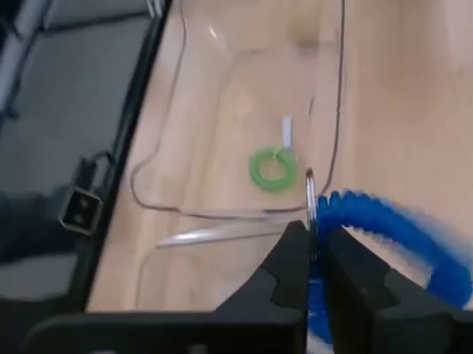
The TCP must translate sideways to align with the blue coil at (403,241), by 2.4 cm right.
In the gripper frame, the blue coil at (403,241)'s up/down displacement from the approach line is 0.5 cm up.
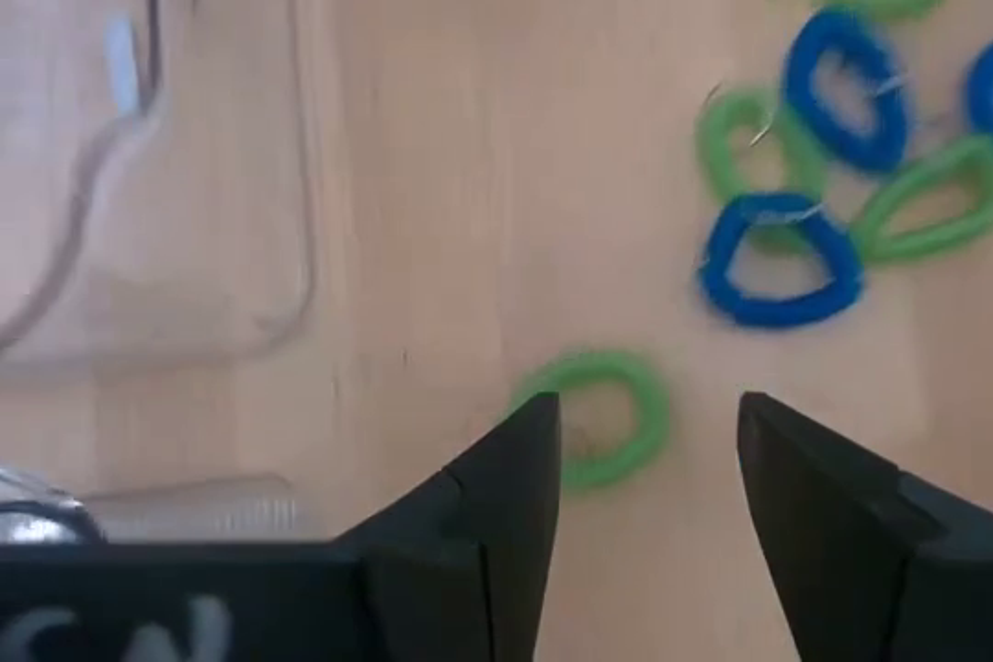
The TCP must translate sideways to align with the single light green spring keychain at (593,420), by 0.8 cm left.
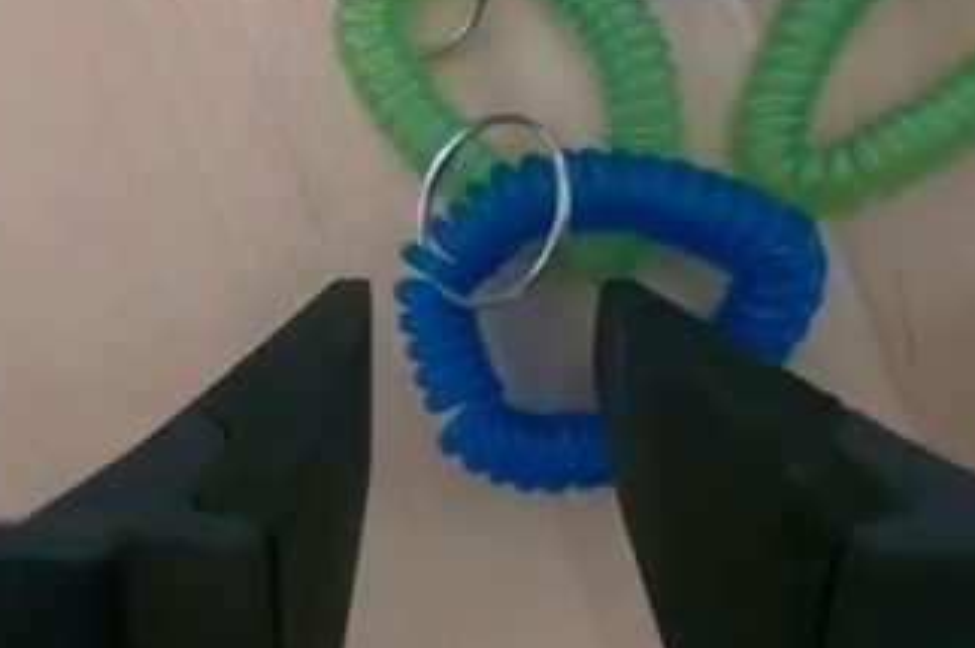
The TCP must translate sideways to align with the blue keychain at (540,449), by 0.9 cm right.
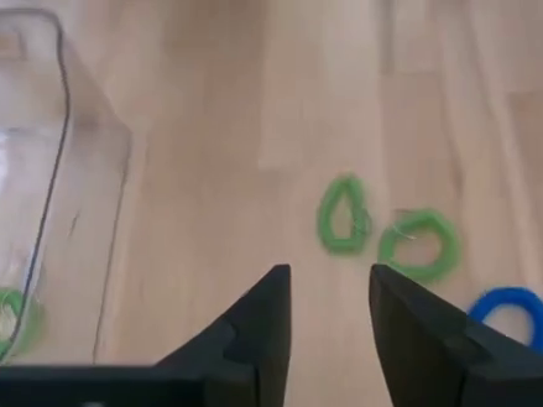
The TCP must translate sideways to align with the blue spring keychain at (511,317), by 13.5 cm right.
